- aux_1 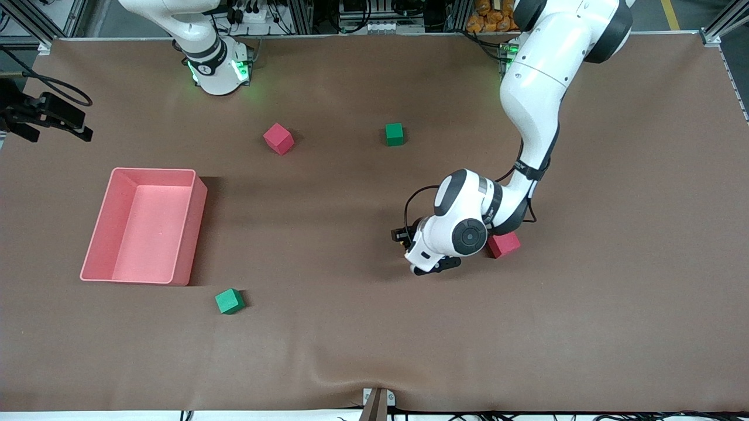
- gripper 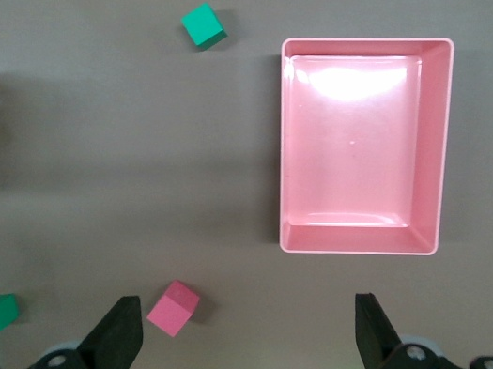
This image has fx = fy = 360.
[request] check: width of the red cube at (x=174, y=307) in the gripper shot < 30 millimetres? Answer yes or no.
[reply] No
